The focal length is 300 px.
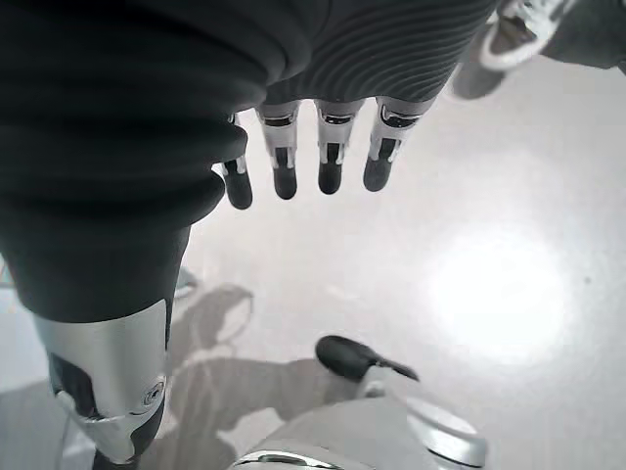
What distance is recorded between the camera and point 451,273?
23.16 inches

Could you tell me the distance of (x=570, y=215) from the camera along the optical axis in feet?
1.841

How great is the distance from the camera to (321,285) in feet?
2.156

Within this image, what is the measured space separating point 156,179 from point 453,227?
0.656 m

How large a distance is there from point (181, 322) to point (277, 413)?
307 mm

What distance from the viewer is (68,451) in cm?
39.8

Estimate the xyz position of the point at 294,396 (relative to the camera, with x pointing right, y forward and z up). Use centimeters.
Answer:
(-3.0, 59.2, -31.5)

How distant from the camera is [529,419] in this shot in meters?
0.476

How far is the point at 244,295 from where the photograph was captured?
700 mm

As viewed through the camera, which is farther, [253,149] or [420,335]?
[253,149]

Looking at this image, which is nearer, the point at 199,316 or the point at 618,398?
the point at 618,398

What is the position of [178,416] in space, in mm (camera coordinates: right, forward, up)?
(-276, 630, -379)

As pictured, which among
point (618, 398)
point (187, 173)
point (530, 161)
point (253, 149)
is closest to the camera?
point (187, 173)

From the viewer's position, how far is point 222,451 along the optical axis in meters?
0.590

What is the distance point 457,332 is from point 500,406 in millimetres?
127

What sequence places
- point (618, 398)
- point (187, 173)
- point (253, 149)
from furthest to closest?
point (253, 149), point (618, 398), point (187, 173)

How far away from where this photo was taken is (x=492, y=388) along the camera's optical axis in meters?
0.506

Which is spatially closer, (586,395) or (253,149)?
(586,395)

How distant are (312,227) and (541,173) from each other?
0.486m

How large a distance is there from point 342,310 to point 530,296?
1.116 feet

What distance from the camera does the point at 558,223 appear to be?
0.563m

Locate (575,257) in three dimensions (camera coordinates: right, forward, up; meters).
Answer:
(0.475, 0.534, -0.037)

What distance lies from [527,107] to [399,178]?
0.320 metres
